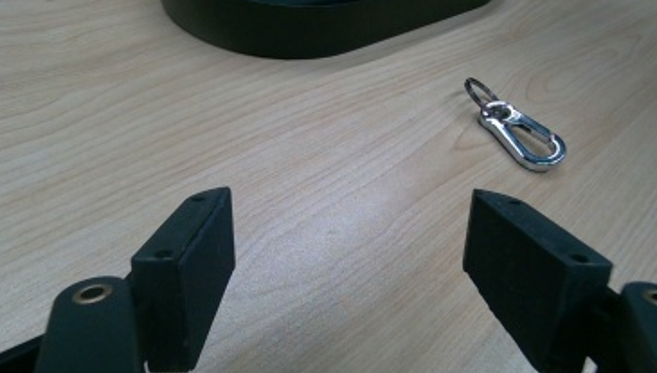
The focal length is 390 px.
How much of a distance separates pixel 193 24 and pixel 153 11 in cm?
3.9

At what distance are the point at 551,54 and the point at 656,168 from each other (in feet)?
0.357

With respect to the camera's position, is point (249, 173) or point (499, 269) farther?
point (249, 173)

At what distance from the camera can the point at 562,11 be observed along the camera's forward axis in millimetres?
336

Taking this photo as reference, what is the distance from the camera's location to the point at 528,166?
193 millimetres

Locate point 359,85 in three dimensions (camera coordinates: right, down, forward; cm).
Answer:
(1.7, -5.6, 22.0)

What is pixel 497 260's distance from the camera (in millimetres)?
86

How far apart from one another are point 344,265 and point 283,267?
22mm

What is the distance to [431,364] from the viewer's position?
0.125 m

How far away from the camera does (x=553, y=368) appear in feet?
0.233

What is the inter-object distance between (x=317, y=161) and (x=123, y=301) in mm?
122

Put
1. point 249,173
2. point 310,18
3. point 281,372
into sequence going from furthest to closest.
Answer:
point 310,18, point 249,173, point 281,372

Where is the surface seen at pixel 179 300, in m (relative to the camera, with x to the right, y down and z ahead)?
(-0.026, 0.020, 0.066)

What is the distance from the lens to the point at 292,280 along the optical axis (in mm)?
136

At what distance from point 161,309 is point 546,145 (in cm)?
19.6

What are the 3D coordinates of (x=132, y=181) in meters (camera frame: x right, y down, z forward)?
(-0.078, -0.002, 0.153)

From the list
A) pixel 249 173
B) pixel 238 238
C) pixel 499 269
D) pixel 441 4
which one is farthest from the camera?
pixel 441 4

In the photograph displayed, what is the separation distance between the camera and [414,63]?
9.61 inches

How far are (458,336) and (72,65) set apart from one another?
0.705ft

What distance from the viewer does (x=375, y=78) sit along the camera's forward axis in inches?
8.92

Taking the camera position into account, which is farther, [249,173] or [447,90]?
[447,90]

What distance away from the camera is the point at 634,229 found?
179mm

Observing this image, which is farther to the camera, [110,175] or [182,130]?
[182,130]
